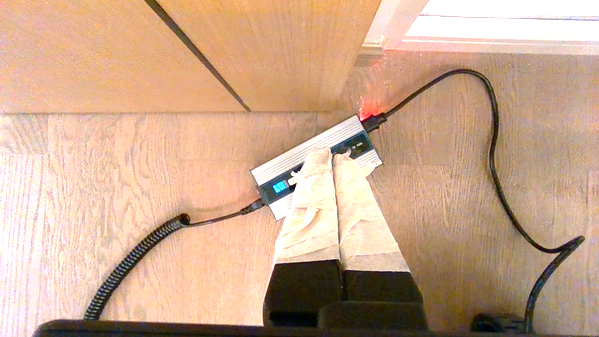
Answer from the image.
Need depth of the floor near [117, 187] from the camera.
598 mm
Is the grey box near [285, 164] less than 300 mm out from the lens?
nope
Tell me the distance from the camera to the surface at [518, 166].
591 mm
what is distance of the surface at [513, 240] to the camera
591 mm
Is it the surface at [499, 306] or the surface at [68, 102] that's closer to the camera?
the surface at [68, 102]
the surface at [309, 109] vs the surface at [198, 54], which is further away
the surface at [309, 109]
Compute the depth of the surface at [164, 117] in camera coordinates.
597 mm
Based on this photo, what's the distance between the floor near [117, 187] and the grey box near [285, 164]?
342 mm
